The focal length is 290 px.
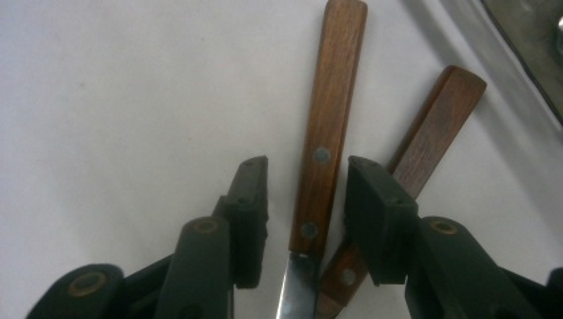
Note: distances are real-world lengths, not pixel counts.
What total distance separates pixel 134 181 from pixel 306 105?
79 millimetres

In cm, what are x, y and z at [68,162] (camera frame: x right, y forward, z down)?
(-9.3, 12.5, 0.1)

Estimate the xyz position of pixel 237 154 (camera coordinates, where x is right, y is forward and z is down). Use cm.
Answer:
(-1.8, 12.0, -0.2)

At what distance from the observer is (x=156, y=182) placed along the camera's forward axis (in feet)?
0.401

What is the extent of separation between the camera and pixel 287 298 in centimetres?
11.0

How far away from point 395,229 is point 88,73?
0.450 feet

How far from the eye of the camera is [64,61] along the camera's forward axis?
0.127m

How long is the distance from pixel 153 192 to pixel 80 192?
3.3cm

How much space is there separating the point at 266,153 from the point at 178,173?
0.125 feet

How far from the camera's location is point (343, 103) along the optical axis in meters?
0.108

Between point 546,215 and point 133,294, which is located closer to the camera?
point 133,294

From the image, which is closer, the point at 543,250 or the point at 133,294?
the point at 133,294

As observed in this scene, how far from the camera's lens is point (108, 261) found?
12.3 centimetres

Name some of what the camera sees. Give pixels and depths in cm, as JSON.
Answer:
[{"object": "knife handle", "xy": [332, 100], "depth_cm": 10.8}]

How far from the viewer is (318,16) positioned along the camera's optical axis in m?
0.119

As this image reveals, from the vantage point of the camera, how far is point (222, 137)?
121 millimetres

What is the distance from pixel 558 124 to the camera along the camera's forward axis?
11.1cm
